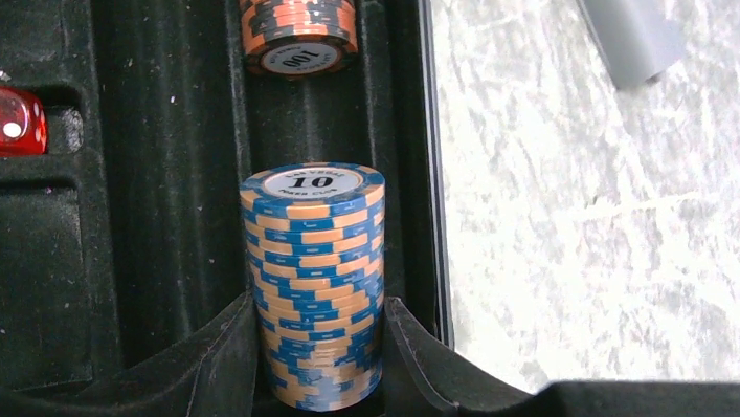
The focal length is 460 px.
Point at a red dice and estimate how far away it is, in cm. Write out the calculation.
Location: (1, 110)
Edges: (3, 87), (3, 156)
Apparent span = 156 - 87 = 69 px
True span ≈ 2.1 cm
Depth = focal length * true span / apparent span = 460 * 2.1 / 69 = 14.0 cm
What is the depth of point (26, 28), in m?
0.140
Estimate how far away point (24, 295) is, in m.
0.143
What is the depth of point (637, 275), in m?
0.262
